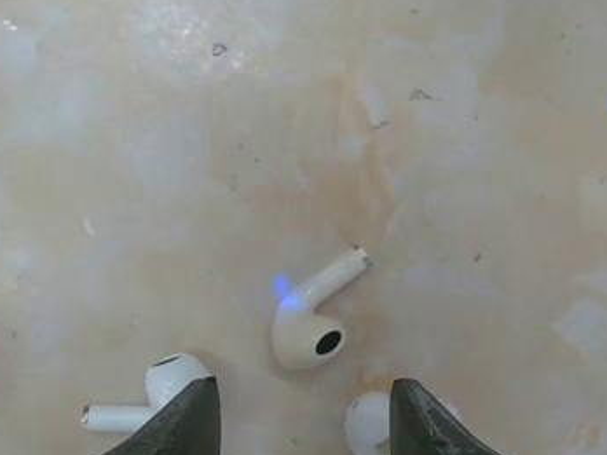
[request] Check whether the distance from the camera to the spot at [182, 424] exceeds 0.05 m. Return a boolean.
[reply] true
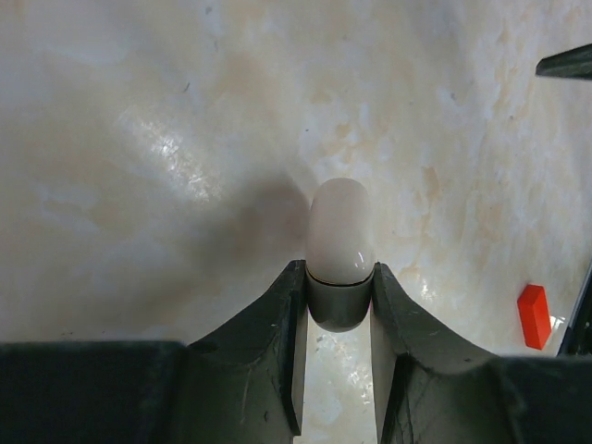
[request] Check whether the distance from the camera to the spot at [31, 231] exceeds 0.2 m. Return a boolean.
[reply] false
